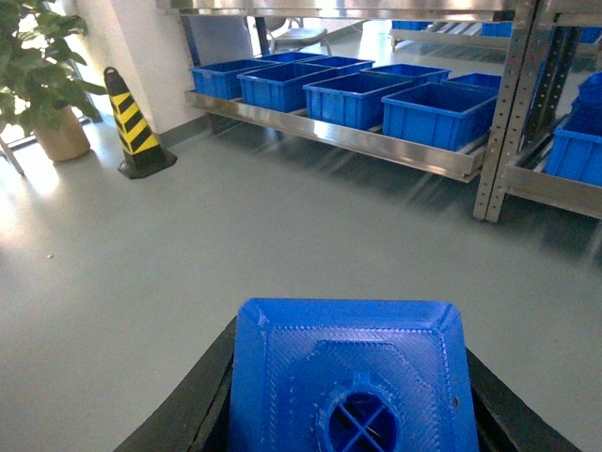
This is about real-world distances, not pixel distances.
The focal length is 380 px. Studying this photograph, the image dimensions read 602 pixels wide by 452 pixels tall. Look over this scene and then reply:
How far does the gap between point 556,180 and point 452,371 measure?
146.3 centimetres

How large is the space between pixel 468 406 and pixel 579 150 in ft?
4.725

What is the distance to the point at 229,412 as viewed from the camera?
60mm

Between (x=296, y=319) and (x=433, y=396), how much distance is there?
0.028m

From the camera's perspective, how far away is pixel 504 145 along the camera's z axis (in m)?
1.456

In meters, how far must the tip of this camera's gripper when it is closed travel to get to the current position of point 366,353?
0.035

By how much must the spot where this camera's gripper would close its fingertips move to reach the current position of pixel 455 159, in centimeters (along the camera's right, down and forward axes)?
(55.5, -31.6, 136.3)

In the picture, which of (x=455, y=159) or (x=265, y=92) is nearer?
(x=455, y=159)

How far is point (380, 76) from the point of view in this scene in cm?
212.1

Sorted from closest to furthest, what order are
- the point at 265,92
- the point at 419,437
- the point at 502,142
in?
the point at 419,437
the point at 502,142
the point at 265,92

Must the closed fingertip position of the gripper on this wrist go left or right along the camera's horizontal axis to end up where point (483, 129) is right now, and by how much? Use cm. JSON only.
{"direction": "right", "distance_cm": 73.8}

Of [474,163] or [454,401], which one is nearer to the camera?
[454,401]

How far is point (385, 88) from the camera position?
1751 millimetres

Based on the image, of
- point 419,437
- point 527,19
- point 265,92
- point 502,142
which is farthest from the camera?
point 265,92

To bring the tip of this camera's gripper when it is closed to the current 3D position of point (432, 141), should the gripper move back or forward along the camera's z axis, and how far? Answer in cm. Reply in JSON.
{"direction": "forward", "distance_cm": 144.0}

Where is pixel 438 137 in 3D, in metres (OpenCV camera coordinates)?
(0.514, -0.392, 1.510)

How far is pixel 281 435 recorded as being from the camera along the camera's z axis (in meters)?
0.066

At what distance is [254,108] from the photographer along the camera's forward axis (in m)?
2.144

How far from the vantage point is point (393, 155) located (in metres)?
1.643

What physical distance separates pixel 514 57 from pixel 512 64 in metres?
0.021

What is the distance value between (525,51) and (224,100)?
1644 mm

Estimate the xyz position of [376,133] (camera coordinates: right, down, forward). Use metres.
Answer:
(0.305, -0.466, 1.729)

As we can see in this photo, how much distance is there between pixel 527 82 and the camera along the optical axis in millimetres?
1293

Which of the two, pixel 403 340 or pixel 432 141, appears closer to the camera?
pixel 403 340

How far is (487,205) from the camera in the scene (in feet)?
5.390

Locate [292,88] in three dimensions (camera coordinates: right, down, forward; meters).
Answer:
(-0.093, -0.776, 2.009)
